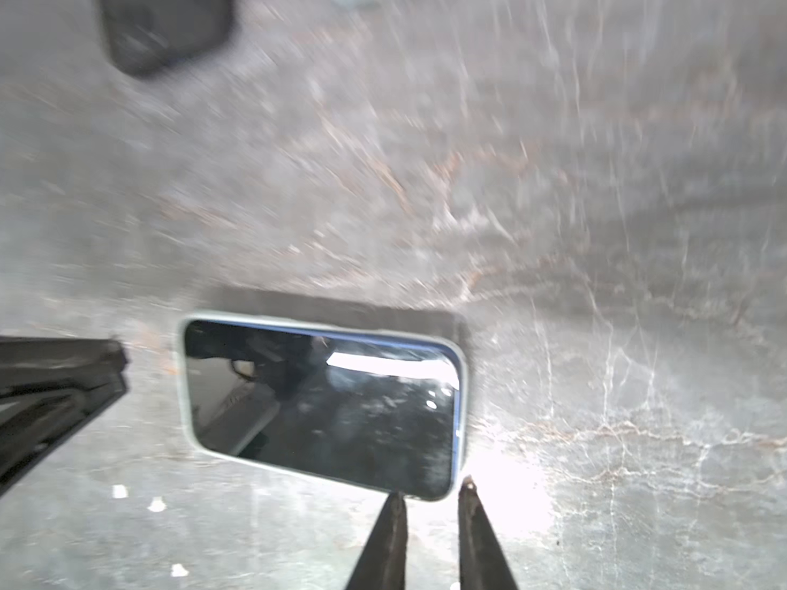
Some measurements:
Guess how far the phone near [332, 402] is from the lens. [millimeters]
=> 179
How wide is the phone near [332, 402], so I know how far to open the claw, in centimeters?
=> 7.5
